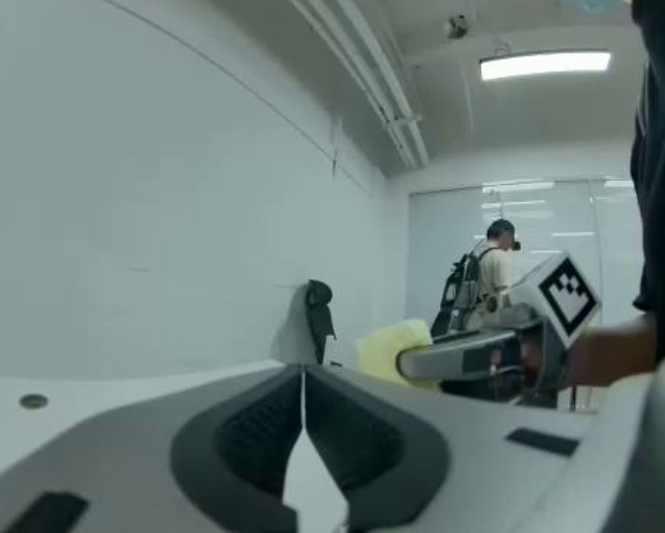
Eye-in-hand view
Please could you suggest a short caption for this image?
Gripper's view of a white-walled room
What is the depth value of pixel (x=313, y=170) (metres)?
Approx. 1.66 m
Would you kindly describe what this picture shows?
A gripper's dark jaws are in the foreground of a white-walled room, with another gripping device bearing a black-and-white square marker holding something pale yellow, and a person wearing a backpack standing in the background.
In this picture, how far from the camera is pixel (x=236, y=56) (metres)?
Approx. 0.98 m
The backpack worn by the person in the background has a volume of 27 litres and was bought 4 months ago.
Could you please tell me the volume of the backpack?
The backpack has a volume of 27 litres.
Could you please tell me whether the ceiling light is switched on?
Yes, it is on.
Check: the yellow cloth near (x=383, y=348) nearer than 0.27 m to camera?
Yes
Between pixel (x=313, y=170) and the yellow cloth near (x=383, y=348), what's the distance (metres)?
Approx. 1.68 m
